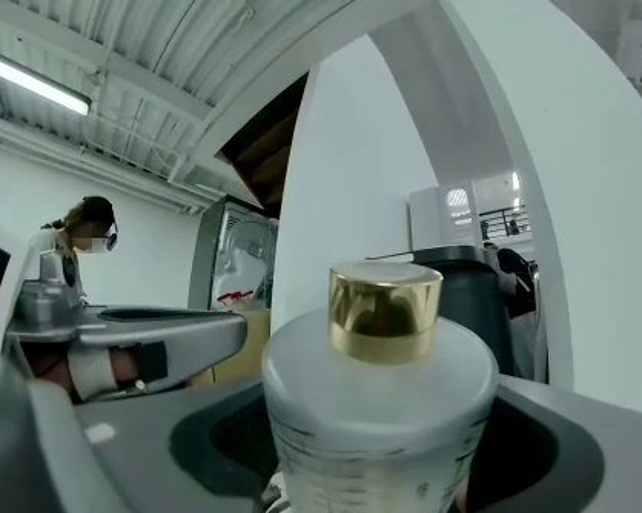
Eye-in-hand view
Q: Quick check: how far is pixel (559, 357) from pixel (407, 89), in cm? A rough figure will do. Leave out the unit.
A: 563
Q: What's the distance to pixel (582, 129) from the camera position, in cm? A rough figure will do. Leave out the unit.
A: 16
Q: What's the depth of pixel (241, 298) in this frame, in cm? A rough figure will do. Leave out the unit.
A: 130
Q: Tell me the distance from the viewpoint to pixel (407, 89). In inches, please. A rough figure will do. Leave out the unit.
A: 164
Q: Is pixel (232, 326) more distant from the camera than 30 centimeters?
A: no
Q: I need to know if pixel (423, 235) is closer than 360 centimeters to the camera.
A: yes
